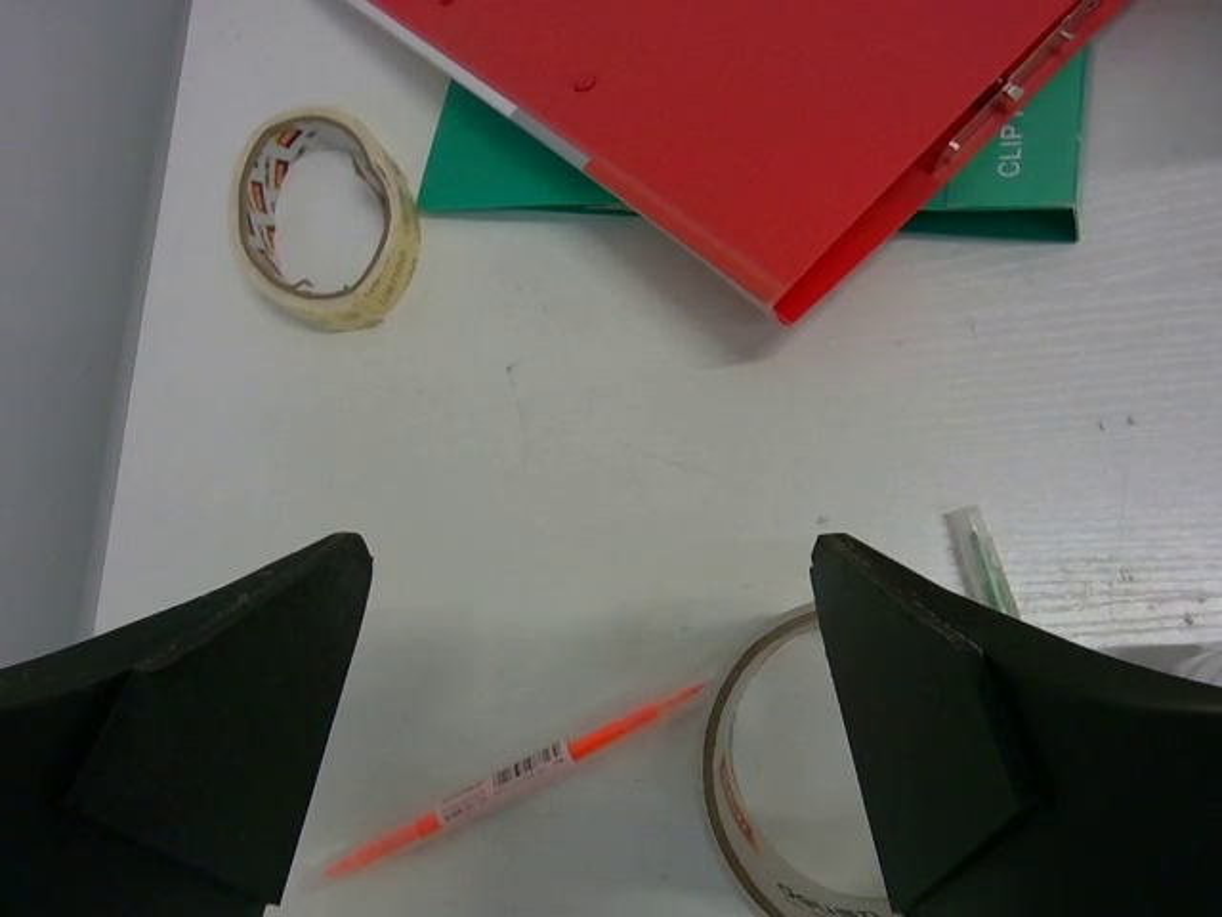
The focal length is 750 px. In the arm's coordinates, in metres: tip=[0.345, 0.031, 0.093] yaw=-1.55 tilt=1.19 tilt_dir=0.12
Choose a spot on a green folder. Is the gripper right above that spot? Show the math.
Green folder: pixel (1033, 182)
Going straight down, the gripper lands at: (675, 604)
Gap right in the picture ≈ 0.118 m
Gap up in the picture ≈ 0.121 m
Picture right, in the arm's axes = (cos(yaw), sin(yaw)) = (cos(-1.55), sin(-1.55)) = (0.021, -1.000)
Picture up, in the arm's axes = (-sin(yaw), cos(yaw)) = (1.000, 0.021)
Move = gap right · picture right + gap up · picture up = 0.118 · (0.021, -1.000) + 0.121 · (1.000, 0.021) = (0.123, -0.115) m
Goal = tip + move = (0.345, 0.031) + (0.123, -0.115) = (0.468, -0.084) m
Length of the move = √(0.123² + (-0.115)²) = 0.168 m
Lined up (within 0.02 m)? 0.168 ≥ 0.02, so no
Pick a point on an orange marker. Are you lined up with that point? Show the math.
Orange marker: pixel (506, 780)
Going straight down, the gripper lands at: (675, 604)
Gap right in the picture ≈ -0.055 m
Gap up in the picture ≈ -0.053 m
Picture right, in the arm's axes = (cos(yaw), sin(yaw)) = (cos(-1.55), sin(-1.55)) = (0.021, -1.000)
Picture up, in the arm's axes = (-sin(yaw), cos(yaw)) = (1.000, 0.021)
Move = gap right · picture right + gap up · picture up = -0.055 · (0.021, -1.000) + (-0.053) · (1.000, 0.021) = (-0.054, 0.054) m
Goal = tip + move = (0.345, 0.031) + (-0.054, 0.054) = (0.291, 0.085) m
Length of the move = √((-0.054)² + 0.054²) = 0.076 m
Lined up (within 0.02 m)? 0.076 ≥ 0.02, so no
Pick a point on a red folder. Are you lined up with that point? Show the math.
Red folder: pixel (764, 117)
Going straight down, the gripper lands at: (675, 604)
Gap right in the picture ≈ 0.040 m
Gap up in the picture ≈ 0.145 m
Picture right, in the arm's axes = (cos(yaw), sin(yaw)) = (cos(-1.55), sin(-1.55)) = (0.021, -1.000)
Picture up, in the arm's axes = (-sin(yaw), cos(yaw)) = (1.000, 0.021)
Move = gap right · picture right + gap up · picture up = 0.040 · (0.021, -1.000) + 0.145 · (1.000, 0.021) = (0.146, -0.037) m
Goal = tip + move = (0.345, 0.031) + (0.146, -0.037) = (0.491, -0.006) m
Length of the move = √(0.146² + (-0.037)²) = 0.151 m
Lined up (within 0.02 m)? 0.151 ≥ 0.02, so no
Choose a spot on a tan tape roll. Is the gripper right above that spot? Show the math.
Tan tape roll: pixel (323, 218)
Going straight down, the gripper lands at: (675, 604)
Gap right in the picture ≈ -0.146 m
Gap up in the picture ≈ 0.167 m
Picture right, in the arm's axes = (cos(yaw), sin(yaw)) = (cos(-1.55), sin(-1.55)) = (0.021, -1.000)
Picture up, in the arm's axes = (-sin(yaw), cos(yaw)) = (1.000, 0.021)
Move = gap right · picture right + gap up · picture up = -0.146 · (0.021, -1.000) + 0.167 · (1.000, 0.021) = (0.164, 0.150) m
Goal = tip + move = (0.345, 0.031) + (0.164, 0.150) = (0.509, 0.181) m
Length of the move = √(0.164² + 0.150²) = 0.222 m
Lined up (within 0.02 m)? 0.222 ≥ 0.02, so no
